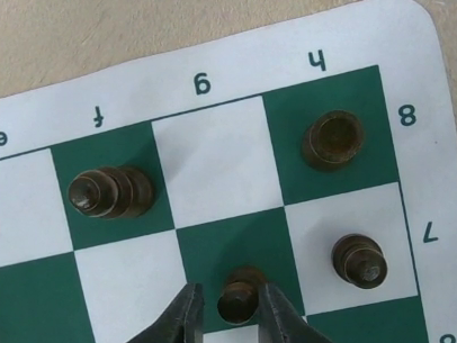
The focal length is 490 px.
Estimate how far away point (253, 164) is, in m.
0.16
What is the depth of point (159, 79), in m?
0.16
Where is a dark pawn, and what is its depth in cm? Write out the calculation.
Position in the image: (111, 190)
Edge pixels: (109, 166), (112, 217)
Apparent span = sqrt((112 - 109)**2 + (217 - 166)**2) = 51 px
Physical span ~ 1.4 cm
Distance from the camera = focal length * physical span / apparent span = 490 * 1.4 / 51 = 13.5 cm
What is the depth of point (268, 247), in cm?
16.2
